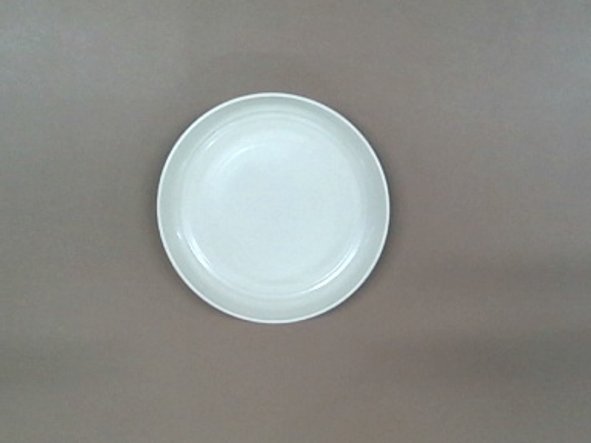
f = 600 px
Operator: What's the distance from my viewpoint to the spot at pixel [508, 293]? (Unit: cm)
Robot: The spot at pixel [508, 293] sits about 54.5 cm away.
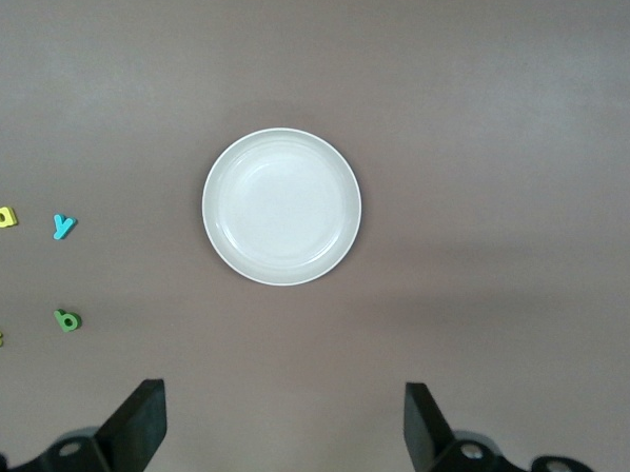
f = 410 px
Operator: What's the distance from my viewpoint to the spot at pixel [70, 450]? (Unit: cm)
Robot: The spot at pixel [70, 450] sits about 10.2 cm away.
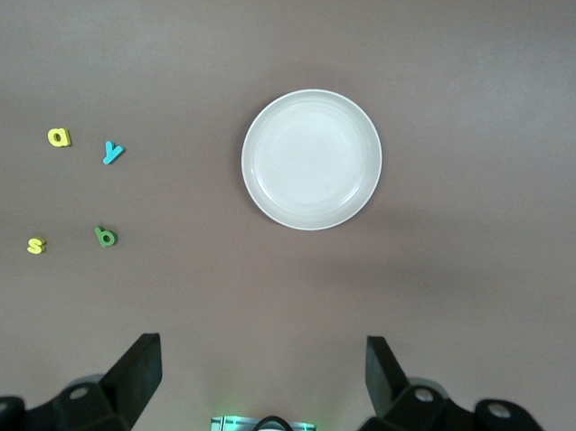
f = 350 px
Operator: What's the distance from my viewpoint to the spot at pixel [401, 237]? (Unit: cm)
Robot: The spot at pixel [401, 237] sits about 55.2 cm away.
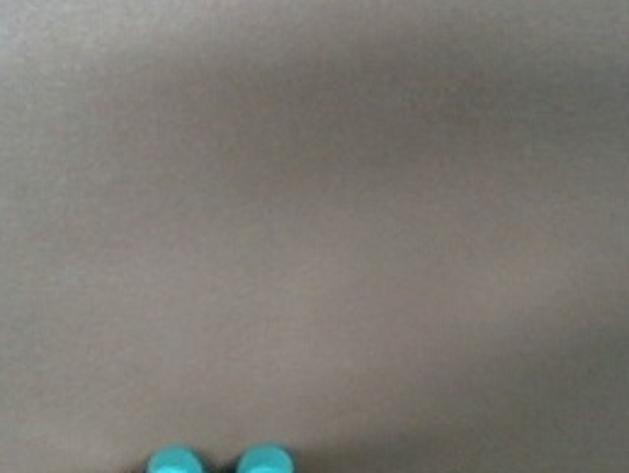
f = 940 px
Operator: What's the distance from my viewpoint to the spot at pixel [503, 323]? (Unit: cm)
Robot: The spot at pixel [503, 323] sits about 15.5 cm away.
